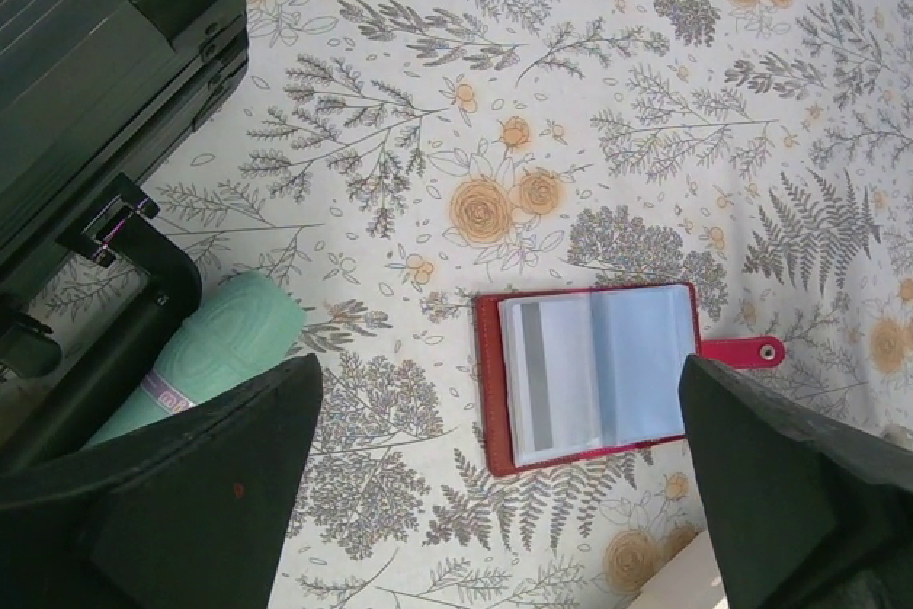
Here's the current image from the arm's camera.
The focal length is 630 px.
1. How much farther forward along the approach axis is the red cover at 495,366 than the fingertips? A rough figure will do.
The red cover at 495,366 is 5 in ahead.
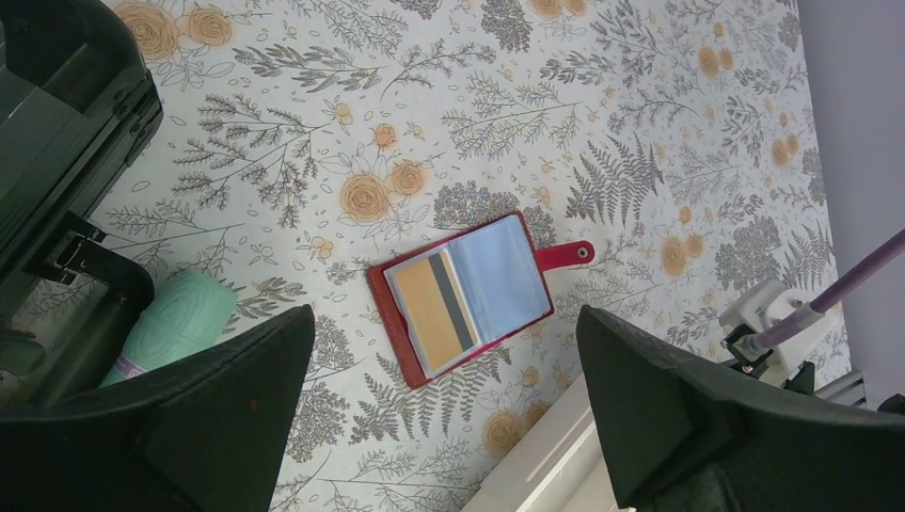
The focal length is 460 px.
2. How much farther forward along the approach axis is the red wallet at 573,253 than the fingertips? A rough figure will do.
The red wallet at 573,253 is 8 in ahead.
